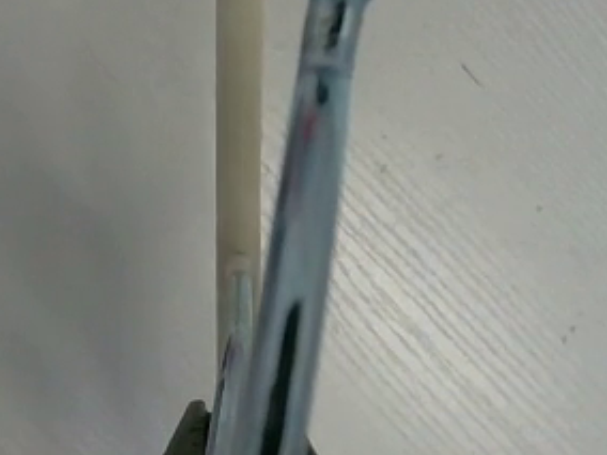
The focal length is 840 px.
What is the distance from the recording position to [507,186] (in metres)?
0.297

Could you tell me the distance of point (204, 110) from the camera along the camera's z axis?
286 mm

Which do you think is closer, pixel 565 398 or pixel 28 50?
pixel 28 50

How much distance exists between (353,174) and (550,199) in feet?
0.227

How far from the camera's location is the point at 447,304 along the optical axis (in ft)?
0.971

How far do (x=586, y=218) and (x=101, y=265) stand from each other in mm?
169

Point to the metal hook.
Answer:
(310,135)

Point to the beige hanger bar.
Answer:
(238, 28)

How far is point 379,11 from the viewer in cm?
29.1

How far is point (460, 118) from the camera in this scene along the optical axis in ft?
0.968

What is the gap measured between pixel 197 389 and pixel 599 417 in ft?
0.471

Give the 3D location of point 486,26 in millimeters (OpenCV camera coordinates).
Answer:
(61, -68, 295)

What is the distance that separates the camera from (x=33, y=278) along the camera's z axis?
28.1 centimetres

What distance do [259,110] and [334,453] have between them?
122mm

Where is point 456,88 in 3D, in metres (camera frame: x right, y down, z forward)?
(0.051, -0.047, 0.295)

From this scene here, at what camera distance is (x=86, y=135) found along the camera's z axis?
0.925ft

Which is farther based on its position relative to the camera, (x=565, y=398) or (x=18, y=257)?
(x=565, y=398)

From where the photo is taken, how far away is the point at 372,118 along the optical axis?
0.957 ft
